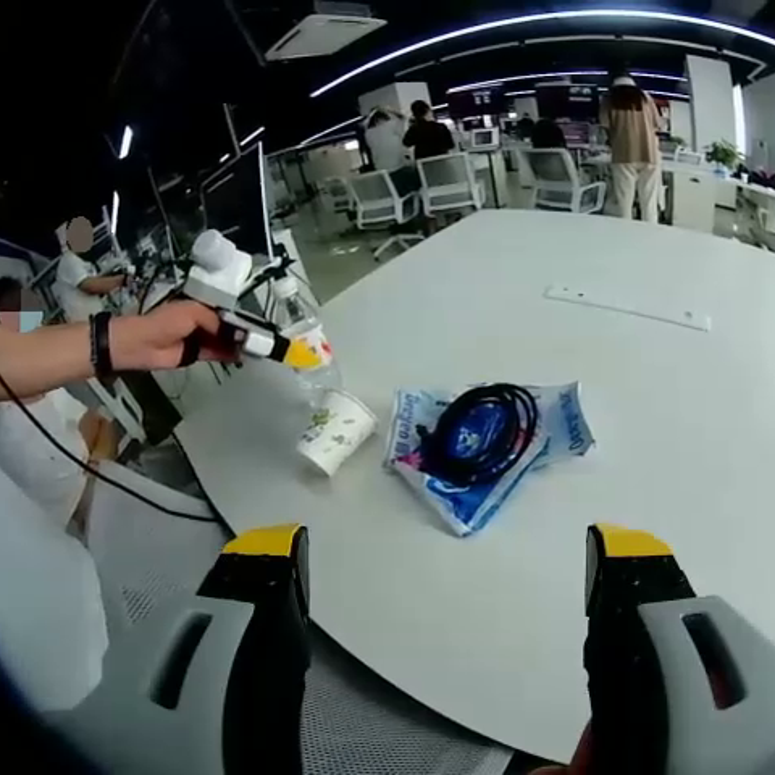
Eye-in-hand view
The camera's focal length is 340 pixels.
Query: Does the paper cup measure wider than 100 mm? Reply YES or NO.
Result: NO
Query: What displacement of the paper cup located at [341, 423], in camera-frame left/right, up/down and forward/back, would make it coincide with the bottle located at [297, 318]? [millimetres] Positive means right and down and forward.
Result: -66, -117, 35
